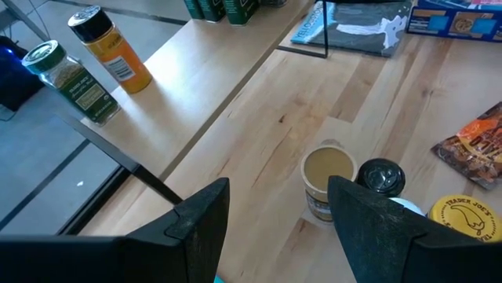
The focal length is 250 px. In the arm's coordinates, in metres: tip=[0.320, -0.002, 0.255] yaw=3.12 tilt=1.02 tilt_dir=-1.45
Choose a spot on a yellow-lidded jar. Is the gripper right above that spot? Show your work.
Yellow-lidded jar: pixel (464, 218)
Spot straight below the gripper: below the picture
Offset right in the picture ≈ 0.140 m
Offset up in the picture ≈ 0.028 m
Picture right, in the arm's axes = (cos(yaw), sin(yaw)) = (cos(3.12), sin(3.12)) = (-1.000, 0.022)
Picture up, in the arm's axes = (-sin(yaw), cos(yaw)) = (-0.022, -1.000)
Move = offset right * picture right + offset up * picture up = 0.140 * (-1.000, 0.022) + 0.028 * (-0.022, -1.000) = (-0.141, -0.025) m
Target = tip + move = (0.320, -0.002) + (-0.141, -0.025) = (0.179, -0.027) m
Distance to move = sqrt((-0.141)^2 + (-0.025)^2) = 0.143 m
Lined up (within 0.02 m)? 0.143 >= 0.02, so no
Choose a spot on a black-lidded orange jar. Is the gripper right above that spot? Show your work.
Black-lidded orange jar: pixel (112, 49)
Spot straight below the gripper: below the picture
Offset right in the picture ≈ -0.207 m
Offset up in the picture ≈ 0.245 m
Picture right, in the arm's axes = (cos(yaw), sin(yaw)) = (cos(3.12), sin(3.12)) = (-1.000, 0.022)
Picture up, in the arm's axes = (-sin(yaw), cos(yaw)) = (-0.022, -1.000)
Move = offset right * picture right + offset up * picture up = -0.207 * (-1.000, 0.022) + 0.245 * (-0.022, -1.000) = (0.202, -0.250) m
Target = tip + move = (0.320, -0.002) + (0.202, -0.250) = (0.522, -0.252) m
Distance to move = sqrt(0.202^2 + (-0.250)^2) = 0.321 m
Lined up (within 0.02 m)? 0.321 >= 0.02, so no
